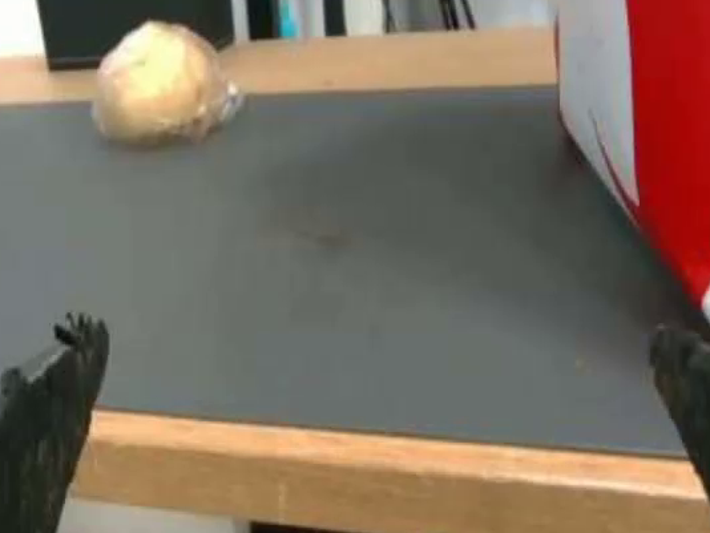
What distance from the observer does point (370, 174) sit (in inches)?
16.94

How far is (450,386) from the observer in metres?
0.253

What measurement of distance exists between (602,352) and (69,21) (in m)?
0.712

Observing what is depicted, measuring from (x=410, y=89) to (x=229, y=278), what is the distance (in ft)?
1.022

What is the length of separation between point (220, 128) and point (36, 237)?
18.2 cm

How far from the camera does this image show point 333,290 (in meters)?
0.315

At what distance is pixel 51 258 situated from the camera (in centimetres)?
36.2

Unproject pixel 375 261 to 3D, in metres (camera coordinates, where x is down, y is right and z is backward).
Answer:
(-0.001, 0.010, -0.335)

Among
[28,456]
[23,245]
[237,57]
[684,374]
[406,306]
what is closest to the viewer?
[28,456]

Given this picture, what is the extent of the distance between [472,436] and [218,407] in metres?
0.098

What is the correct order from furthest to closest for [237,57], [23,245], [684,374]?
[237,57] > [23,245] > [684,374]

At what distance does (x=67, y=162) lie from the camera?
0.493 m

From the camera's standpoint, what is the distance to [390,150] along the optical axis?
466mm

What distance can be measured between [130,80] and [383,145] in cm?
18.7

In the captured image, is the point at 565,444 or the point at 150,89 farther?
the point at 150,89

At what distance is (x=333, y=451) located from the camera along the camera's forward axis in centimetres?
23.5

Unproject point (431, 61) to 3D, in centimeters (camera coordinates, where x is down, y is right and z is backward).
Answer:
(-15.5, 7.6, -68.3)

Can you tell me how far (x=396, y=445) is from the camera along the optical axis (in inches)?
9.25

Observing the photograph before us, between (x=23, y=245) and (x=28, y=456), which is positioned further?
(x=23, y=245)

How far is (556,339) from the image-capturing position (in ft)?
0.895

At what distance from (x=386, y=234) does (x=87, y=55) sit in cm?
57.0

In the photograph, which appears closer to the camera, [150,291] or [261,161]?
[150,291]

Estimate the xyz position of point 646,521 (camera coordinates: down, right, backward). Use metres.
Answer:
(0.066, 0.100, -0.222)
